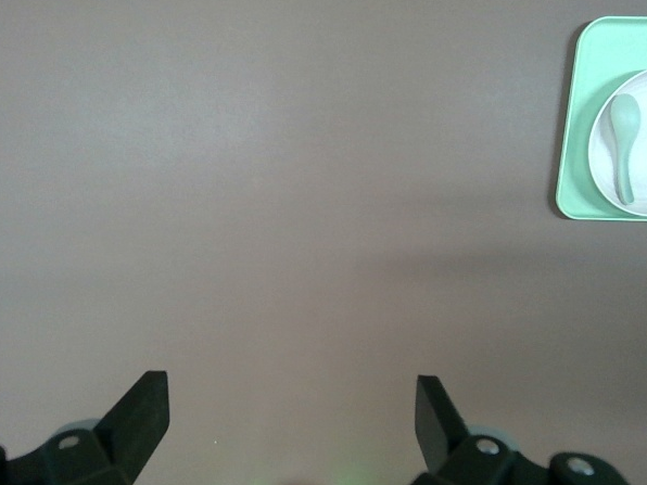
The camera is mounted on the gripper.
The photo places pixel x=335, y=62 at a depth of 56.6 centimetres.
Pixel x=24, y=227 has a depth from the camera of 61.5 centimetres.
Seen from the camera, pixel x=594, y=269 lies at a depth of 62.3 centimetres.
